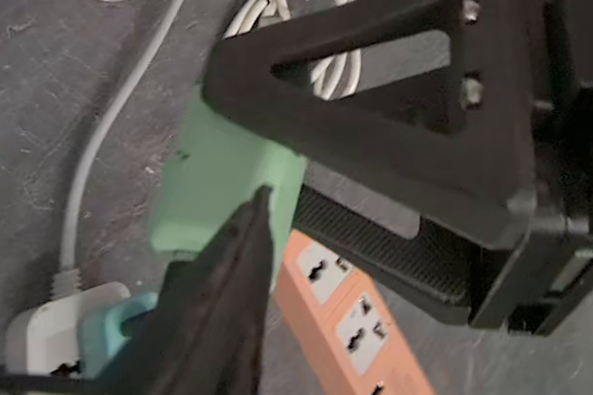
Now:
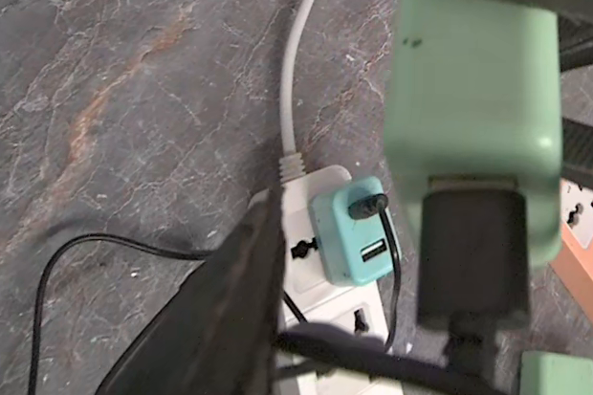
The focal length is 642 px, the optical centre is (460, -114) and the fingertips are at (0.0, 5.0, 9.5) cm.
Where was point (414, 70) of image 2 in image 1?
[179, 182]
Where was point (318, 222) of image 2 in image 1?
[86, 342]
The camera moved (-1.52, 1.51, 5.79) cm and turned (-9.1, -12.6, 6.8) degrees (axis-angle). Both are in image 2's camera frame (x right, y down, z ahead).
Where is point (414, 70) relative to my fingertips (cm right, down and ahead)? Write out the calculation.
Match in image 1: (179, 182)
Lens distortion: small, but non-square pixels can throw off triangulation
Depth by eye ≈ 9.6 cm
Right of the camera ≈ -0.7 cm
Down from the camera ≈ 2.6 cm
Offset = (right, down, depth) − fingertips = (-0.7, 2.6, 9.6) − (0.0, 5.0, 9.5) = (-0.7, -2.4, 0.1) cm
Would closing now pinch that exact spot? no
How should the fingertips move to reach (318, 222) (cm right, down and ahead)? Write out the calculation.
Match in image 1: (86, 342)
Lens distortion: small, but non-square pixels can throw off triangulation
Depth by eye ≈ 31.6 cm
Right of the camera ≈ -7.0 cm
Down from the camera ≈ 15.5 cm
Offset = (right, down, depth) − fingertips = (-7.0, 15.5, 31.6) − (0.0, 5.0, 9.5) = (-7.0, 10.5, 22.1) cm
Would closing now pinch that exact spot? no
